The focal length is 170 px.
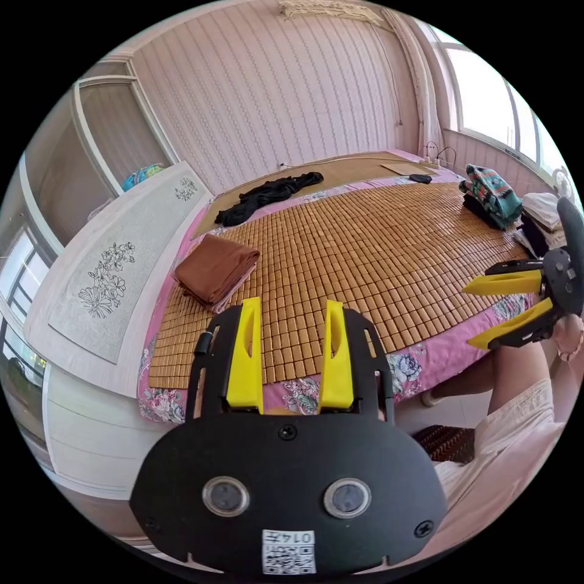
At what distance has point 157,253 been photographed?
0.75m

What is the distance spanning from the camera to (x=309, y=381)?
0.34 meters

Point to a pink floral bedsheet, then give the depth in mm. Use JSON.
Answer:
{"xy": [425, 359], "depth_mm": 296}

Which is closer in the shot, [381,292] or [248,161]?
[381,292]

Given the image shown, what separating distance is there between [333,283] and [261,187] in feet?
3.09

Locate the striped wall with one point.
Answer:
(274, 84)

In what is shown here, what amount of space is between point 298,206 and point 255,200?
0.30 metres

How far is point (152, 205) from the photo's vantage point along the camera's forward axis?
0.75 m

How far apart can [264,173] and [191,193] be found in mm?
772

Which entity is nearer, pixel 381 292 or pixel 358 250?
pixel 381 292

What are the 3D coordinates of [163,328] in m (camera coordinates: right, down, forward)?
(-0.526, 0.120, 0.568)

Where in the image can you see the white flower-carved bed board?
[116,274]

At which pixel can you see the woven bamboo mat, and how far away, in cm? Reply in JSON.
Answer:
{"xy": [376, 244], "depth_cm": 52.8}

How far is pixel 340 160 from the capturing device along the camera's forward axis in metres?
1.26

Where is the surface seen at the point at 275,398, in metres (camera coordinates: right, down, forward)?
(-0.040, 0.222, 0.341)

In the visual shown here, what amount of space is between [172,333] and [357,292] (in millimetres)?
648

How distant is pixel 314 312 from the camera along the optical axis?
0.43m

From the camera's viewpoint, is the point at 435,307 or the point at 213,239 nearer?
the point at 435,307

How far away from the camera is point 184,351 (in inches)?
18.71

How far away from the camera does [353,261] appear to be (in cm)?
50.9

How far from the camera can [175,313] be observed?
594mm
